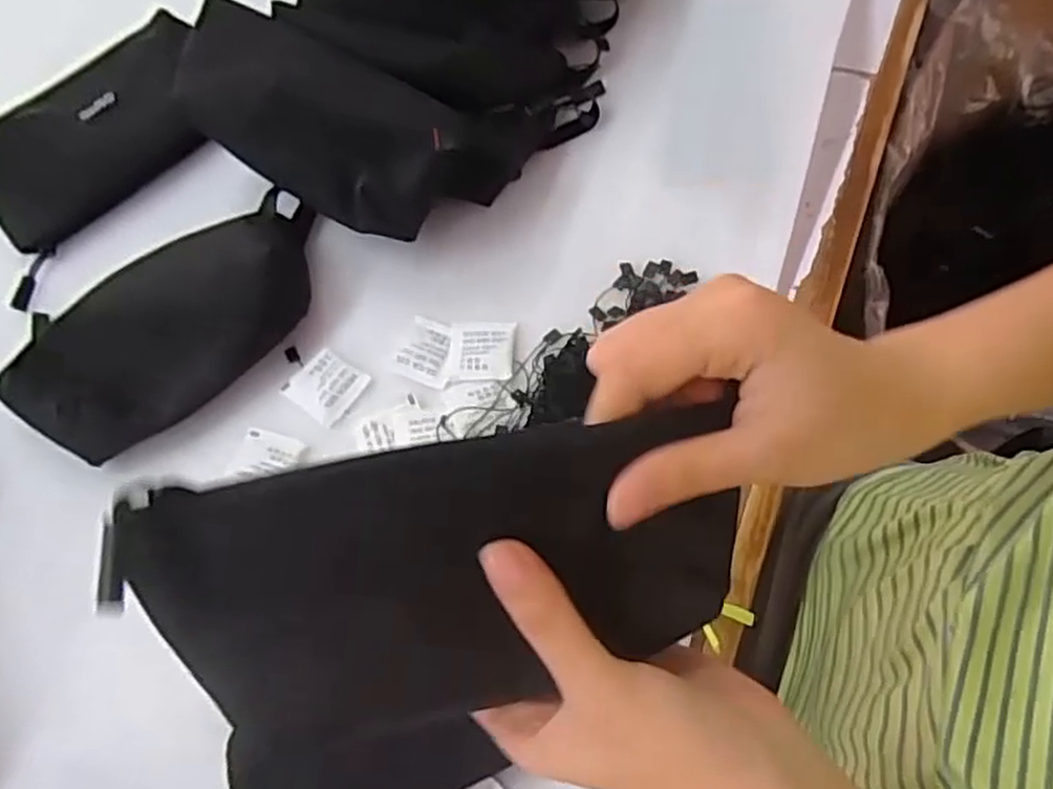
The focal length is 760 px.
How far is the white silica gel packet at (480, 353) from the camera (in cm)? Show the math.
Edges: (446, 356), (514, 356)
Physical size ≈ 4.1 cm
Apparent size = 514 - 446 = 68 px
Depth = focal length * physical size / apparent size = 760 * 4.1 / 68 = 45.8 cm
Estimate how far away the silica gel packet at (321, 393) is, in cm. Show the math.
Edges: (349, 362), (306, 415)
Physical size ≈ 4.1 cm
Apparent size = sqrt((349 - 306)^2 + (415 - 362)^2) = 68 px
Depth = focal length * physical size / apparent size = 760 * 4.1 / 68 = 45.8 cm
